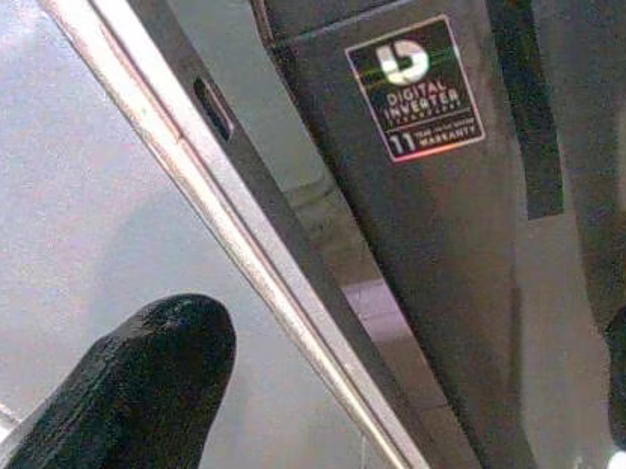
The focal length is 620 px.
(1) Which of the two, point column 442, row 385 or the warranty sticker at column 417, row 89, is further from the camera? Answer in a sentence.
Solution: Between the warranty sticker at column 417, row 89 and point column 442, row 385, the one that lies farther from the camera is point column 442, row 385.
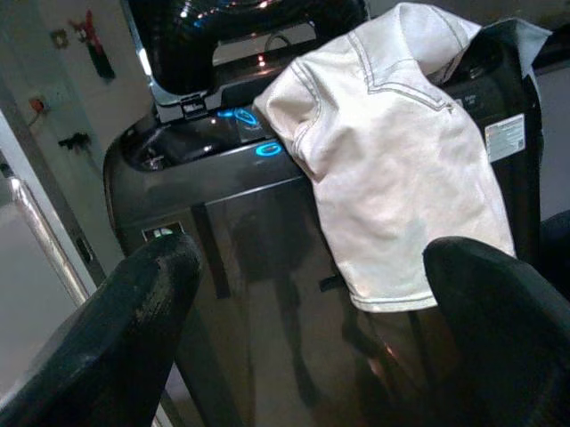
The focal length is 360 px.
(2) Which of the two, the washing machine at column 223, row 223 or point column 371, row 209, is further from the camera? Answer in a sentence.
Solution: Between point column 371, row 209 and the washing machine at column 223, row 223, the one that lies farther from the camera is the washing machine at column 223, row 223.
